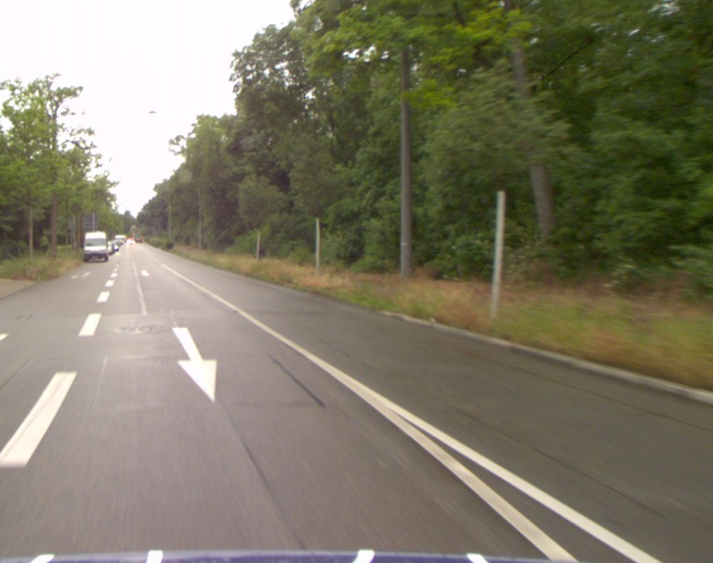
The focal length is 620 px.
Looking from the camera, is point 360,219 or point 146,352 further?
point 360,219

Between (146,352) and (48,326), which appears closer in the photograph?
(146,352)

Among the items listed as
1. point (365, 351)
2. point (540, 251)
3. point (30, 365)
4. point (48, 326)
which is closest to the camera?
point (30, 365)

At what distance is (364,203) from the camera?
3656 cm

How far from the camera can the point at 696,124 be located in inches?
662

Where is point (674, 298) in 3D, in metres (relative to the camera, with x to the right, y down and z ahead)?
(6.20, 0.28, 16.03)

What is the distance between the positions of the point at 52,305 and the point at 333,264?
2224 centimetres

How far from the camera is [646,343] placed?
27.5ft

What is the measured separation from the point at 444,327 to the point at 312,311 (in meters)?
3.68

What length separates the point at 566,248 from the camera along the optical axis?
849 inches

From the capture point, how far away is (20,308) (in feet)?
47.3

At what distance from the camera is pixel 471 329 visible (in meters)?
11.4

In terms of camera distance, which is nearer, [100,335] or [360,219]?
[100,335]

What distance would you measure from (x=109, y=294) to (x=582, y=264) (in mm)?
14192

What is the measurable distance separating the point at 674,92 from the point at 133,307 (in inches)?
575

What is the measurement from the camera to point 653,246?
2103 cm

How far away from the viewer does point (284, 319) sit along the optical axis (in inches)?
512

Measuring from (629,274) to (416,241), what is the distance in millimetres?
12855

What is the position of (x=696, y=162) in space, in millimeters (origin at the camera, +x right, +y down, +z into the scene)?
(7037, -2724, 16875)

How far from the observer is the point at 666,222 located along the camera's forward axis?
16.9 m

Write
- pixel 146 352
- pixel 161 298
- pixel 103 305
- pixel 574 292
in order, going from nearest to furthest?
pixel 146 352 → pixel 103 305 → pixel 161 298 → pixel 574 292

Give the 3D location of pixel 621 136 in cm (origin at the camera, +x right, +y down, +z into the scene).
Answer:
(577, -350, 1730)

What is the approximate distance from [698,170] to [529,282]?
538cm
